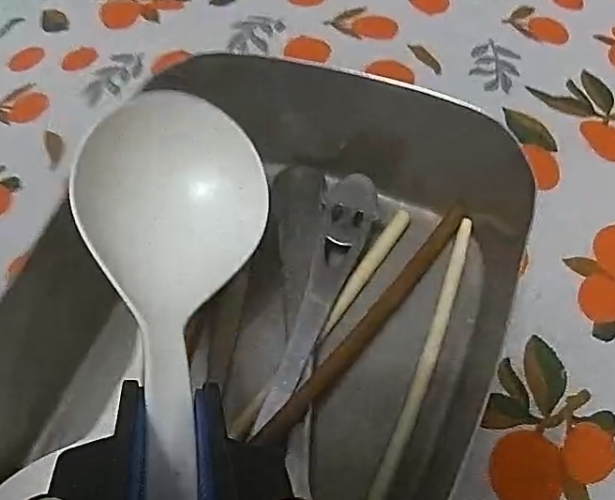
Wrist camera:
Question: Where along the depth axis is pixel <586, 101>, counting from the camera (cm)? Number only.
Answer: 23.6

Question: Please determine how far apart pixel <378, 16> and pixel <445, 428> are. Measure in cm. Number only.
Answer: 19.5

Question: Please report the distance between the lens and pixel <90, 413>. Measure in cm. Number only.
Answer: 17.3

